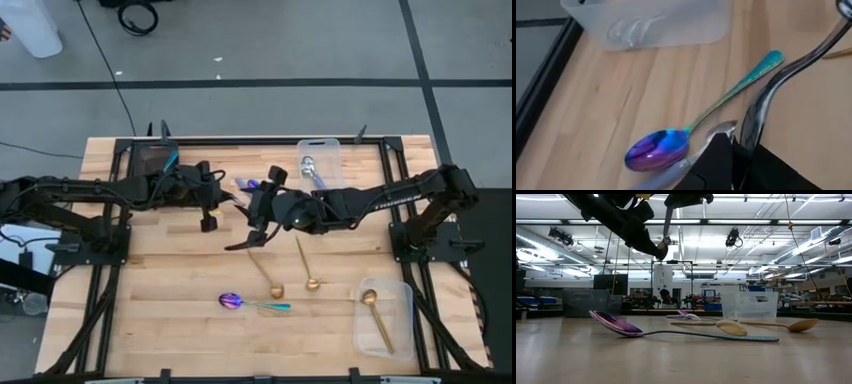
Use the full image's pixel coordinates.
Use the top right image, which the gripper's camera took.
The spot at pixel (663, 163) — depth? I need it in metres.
Around 0.285 m.

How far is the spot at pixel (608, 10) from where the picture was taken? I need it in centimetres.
36.1 cm.

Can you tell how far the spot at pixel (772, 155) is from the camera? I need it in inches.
It's about 3.3 in away.

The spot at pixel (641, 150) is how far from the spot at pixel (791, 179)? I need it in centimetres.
Best guess: 23.1 cm.

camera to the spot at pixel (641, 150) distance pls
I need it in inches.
It's 11.4 in away.

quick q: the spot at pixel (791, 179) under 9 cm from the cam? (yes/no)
yes

